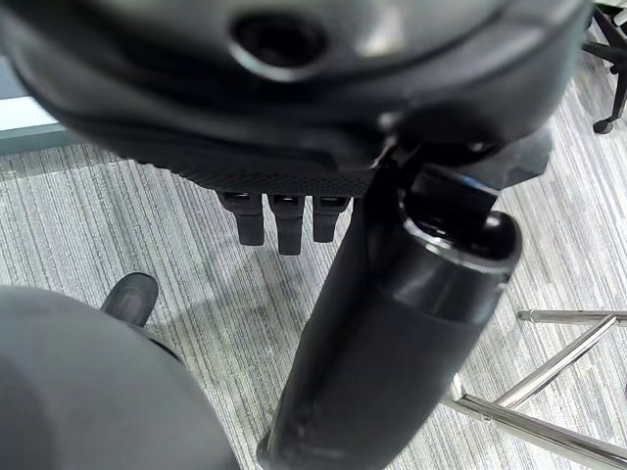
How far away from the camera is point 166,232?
56.5 cm

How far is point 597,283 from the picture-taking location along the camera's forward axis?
3.030ft

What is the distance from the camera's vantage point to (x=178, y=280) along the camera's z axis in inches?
22.01

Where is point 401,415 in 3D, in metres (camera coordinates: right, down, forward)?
(0.020, 0.045, 0.080)

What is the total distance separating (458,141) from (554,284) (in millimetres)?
1025

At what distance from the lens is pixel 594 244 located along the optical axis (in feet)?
3.120

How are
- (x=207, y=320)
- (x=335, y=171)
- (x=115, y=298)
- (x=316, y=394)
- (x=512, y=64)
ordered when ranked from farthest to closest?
1. (x=207, y=320)
2. (x=115, y=298)
3. (x=316, y=394)
4. (x=335, y=171)
5. (x=512, y=64)

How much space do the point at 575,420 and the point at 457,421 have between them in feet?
1.311

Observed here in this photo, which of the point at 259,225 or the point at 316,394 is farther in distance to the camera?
the point at 259,225

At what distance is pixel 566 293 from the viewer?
2.859 feet

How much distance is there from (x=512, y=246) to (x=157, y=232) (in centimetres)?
61.5

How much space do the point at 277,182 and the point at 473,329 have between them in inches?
2.29

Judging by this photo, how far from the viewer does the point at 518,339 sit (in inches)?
30.88

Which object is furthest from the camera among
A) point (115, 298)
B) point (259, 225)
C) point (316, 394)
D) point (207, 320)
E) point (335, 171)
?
point (207, 320)

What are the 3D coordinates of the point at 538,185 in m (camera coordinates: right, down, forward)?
(0.644, -0.189, 0.912)

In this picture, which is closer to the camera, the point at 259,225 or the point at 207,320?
the point at 259,225

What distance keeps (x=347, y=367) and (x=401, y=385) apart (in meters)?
0.014

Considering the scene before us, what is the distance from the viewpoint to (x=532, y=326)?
807mm

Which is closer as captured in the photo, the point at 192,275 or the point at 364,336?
the point at 364,336

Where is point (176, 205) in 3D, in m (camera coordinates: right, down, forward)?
(-0.293, -0.082, 0.579)

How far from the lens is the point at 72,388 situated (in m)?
0.145

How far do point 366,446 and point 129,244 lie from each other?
0.590m

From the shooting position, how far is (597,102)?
1074mm
